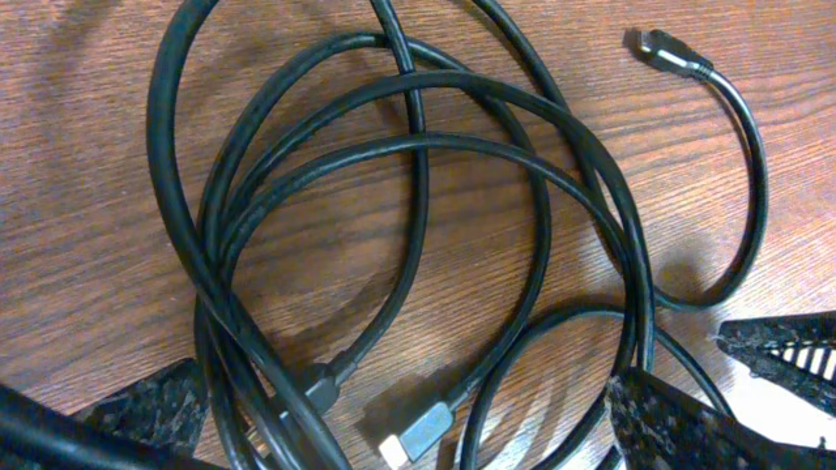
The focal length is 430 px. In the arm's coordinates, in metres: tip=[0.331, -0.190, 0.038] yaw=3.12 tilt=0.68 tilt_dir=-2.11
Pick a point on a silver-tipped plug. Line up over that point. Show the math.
Silver-tipped plug: at (417, 428)
Where the gripper would land: (363, 356)
Error right in the picture ≈ 0.017 m
Error up in the picture ≈ -0.024 m
Picture right, in the arm's axes = (cos(yaw), sin(yaw)) = (cos(3.12), sin(3.12)) = (-1.000, 0.022)
Picture up, in the arm's axes = (-sin(yaw), cos(yaw)) = (-0.022, -1.000)
Move = error right × picture right + error up × picture up = 0.017 × (-1.000, 0.022) + (-0.024) × (-0.022, -1.000) = (-0.016, 0.024) m
Goal = tip + move = (0.331, -0.190) + (-0.016, 0.024) = (0.315, -0.166) m
Length of the move = √((-0.016)² + 0.024²) = 0.029 m
Already lined up (within 0.02 m)? 0.029 ≥ 0.02, so no
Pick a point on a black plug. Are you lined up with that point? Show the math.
Black plug: at (669, 52)
Where the gripper would land: (363, 356)
Error right in the picture ≈ 0.145 m
Error up in the picture ≈ 0.135 m
Picture right, in the arm's axes = (cos(yaw), sin(yaw)) = (cos(3.12), sin(3.12)) = (-1.000, 0.022)
Picture up, in the arm's axes = (-sin(yaw), cos(yaw)) = (-0.022, -1.000)
Move = error right × picture right + error up × picture up = 0.145 × (-1.000, 0.022) + 0.135 × (-0.022, -1.000) = (-0.148, -0.132) m
Goal = tip + move = (0.331, -0.190) + (-0.148, -0.132) = (0.183, -0.322) m
Length of the move = √((-0.148)² + (-0.132)²) = 0.198 m
Lined up (within 0.02 m)? 0.198 ≥ 0.02, so no
